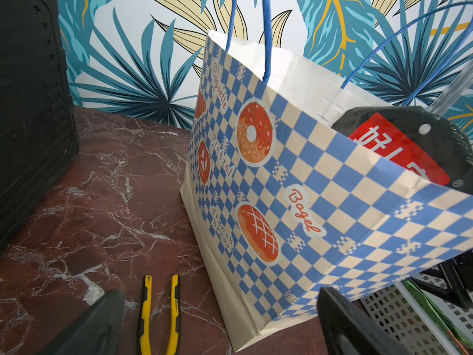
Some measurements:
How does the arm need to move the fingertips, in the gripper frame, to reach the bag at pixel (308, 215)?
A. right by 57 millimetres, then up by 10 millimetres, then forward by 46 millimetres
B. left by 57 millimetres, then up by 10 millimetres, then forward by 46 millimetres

A

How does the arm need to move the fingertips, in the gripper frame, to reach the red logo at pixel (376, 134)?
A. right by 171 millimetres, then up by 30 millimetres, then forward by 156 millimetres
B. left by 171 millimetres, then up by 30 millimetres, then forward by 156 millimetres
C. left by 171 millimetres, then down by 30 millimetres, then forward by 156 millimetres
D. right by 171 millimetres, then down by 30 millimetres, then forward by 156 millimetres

A

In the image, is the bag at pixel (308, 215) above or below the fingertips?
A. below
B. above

B

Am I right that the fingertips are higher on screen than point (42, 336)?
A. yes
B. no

A

